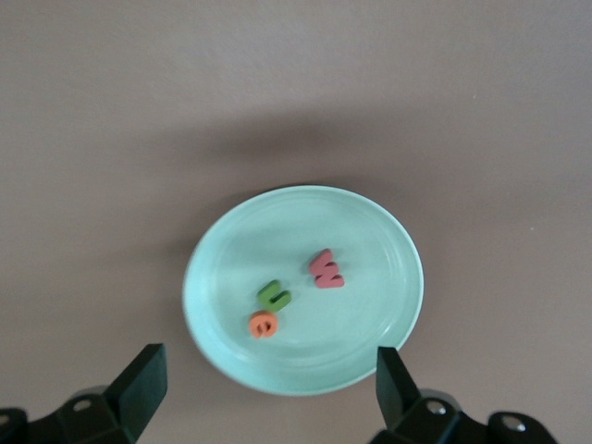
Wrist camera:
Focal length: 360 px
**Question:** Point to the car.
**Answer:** not found

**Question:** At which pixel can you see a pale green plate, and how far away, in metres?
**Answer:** (370, 324), 0.32 m

